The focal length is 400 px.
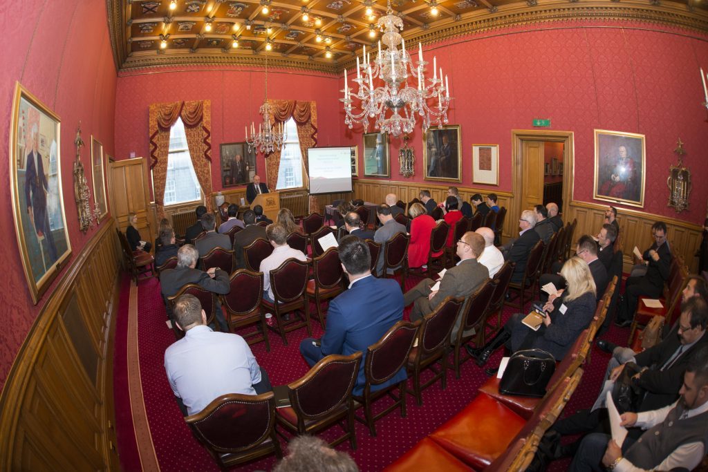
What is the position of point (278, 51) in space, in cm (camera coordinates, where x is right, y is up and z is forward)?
(-222, 541, 1175)

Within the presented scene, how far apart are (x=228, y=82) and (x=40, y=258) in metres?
10.2

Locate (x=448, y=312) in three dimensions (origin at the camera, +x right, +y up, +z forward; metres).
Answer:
(0.76, -0.62, 3.24)

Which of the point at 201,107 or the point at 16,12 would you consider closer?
the point at 16,12

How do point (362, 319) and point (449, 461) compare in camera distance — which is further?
point (362, 319)

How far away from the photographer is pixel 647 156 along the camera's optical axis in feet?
22.0

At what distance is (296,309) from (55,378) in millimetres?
2636

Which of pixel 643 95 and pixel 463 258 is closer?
pixel 463 258

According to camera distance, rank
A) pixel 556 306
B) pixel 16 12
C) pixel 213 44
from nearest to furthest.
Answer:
pixel 16 12
pixel 556 306
pixel 213 44

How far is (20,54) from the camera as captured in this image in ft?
7.29

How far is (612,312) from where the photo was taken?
14.5 ft

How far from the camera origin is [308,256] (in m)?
7.60

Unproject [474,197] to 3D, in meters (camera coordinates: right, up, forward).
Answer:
(2.43, 0.78, 8.08)

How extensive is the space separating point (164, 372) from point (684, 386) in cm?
435

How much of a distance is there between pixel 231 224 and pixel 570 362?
577cm

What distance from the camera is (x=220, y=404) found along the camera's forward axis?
211cm

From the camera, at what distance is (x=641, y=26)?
663 centimetres

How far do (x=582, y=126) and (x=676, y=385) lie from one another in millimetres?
6493

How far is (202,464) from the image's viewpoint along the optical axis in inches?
117

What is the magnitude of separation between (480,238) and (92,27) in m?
4.74

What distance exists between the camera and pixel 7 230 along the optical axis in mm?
2018

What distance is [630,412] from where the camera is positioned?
2.33m

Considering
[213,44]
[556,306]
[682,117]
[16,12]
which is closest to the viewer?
[16,12]
